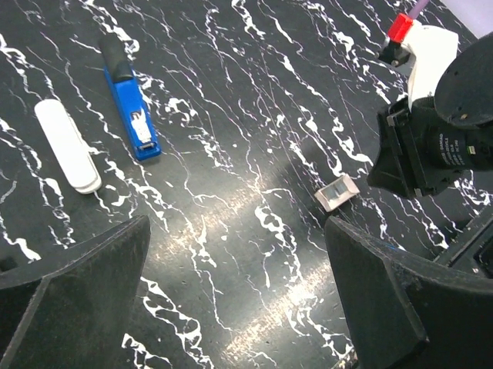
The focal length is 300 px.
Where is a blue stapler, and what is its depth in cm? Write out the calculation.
Pixel: (119, 73)
Endpoints: (104, 35), (150, 157)
Size in the image = sqrt((150 - 104)^2 + (157 - 35)^2) = 130 px
Physical size ≈ 16.2 cm
Distance from the camera = focal length * physical size / size in the image = 300 * 16.2 / 130 = 37.4 cm
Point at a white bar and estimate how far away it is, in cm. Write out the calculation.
Pixel: (62, 134)
Endpoints: (46, 99), (90, 192)
Size in the image = sqrt((90 - 46)^2 + (192 - 99)^2) = 103 px
Physical size ≈ 11.2 cm
Distance from the camera = focal length * physical size / size in the image = 300 * 11.2 / 103 = 32.6 cm
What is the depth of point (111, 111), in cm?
39.5
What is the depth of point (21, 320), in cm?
6.2
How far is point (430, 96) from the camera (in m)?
0.27
